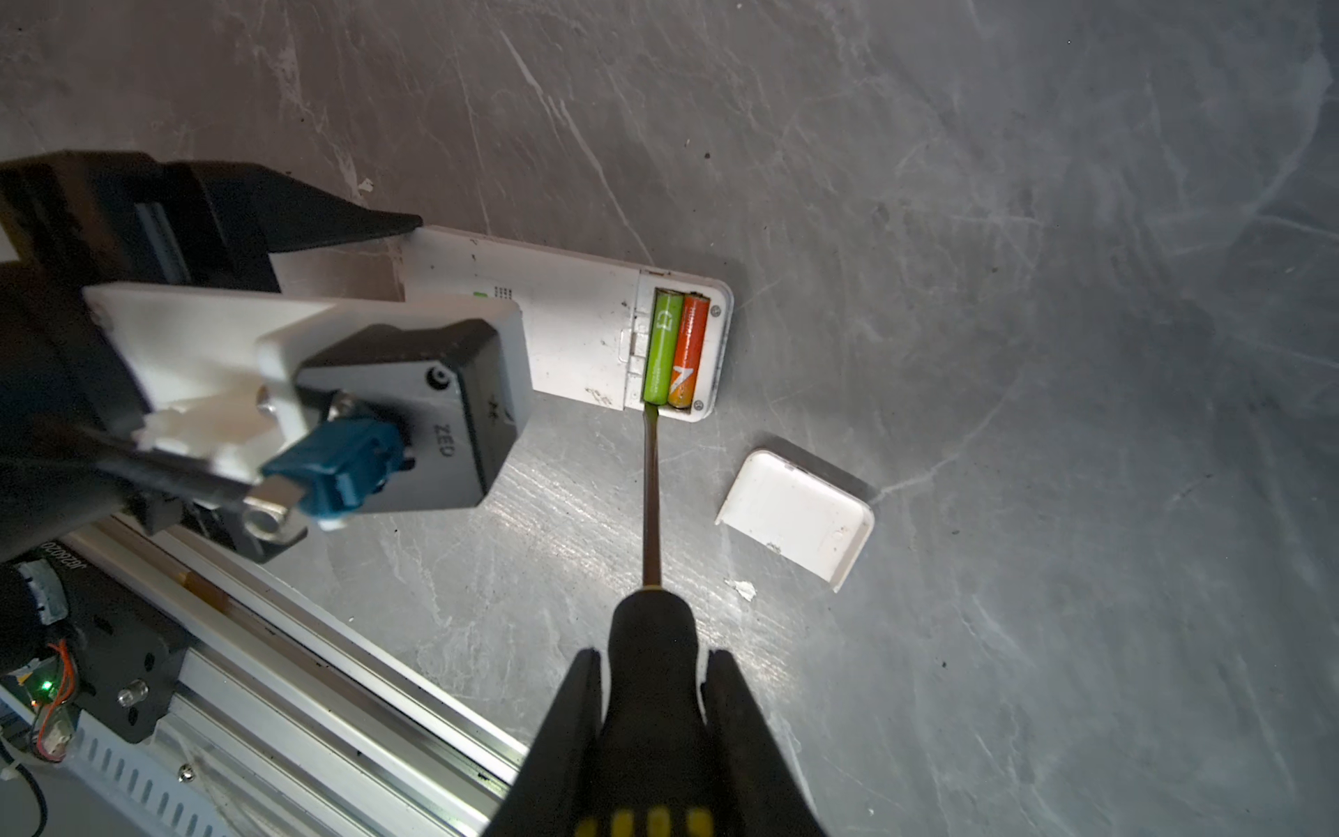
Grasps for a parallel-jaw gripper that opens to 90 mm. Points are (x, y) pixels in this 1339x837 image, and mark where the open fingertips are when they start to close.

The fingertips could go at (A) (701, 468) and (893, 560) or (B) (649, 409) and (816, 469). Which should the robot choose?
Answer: A

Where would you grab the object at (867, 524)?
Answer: [[716, 476], [881, 539]]

